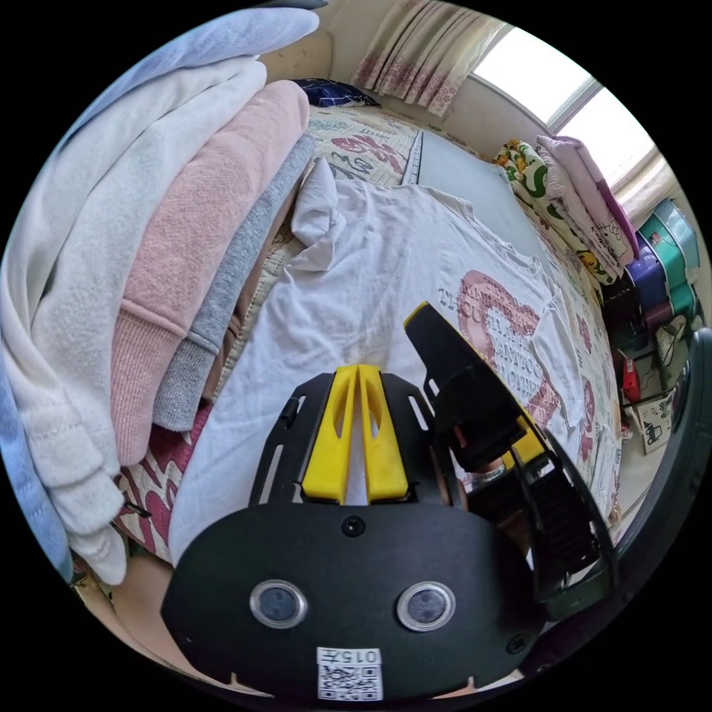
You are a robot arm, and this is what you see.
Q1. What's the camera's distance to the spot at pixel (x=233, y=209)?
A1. 4.4 in

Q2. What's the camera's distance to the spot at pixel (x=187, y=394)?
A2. 5.5 in

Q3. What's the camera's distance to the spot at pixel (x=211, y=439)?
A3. 6.4 in

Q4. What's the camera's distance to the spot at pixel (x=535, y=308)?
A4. 13.9 in

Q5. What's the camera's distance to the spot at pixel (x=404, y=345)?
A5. 9.0 in

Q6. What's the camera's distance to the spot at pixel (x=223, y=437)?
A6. 6.6 in

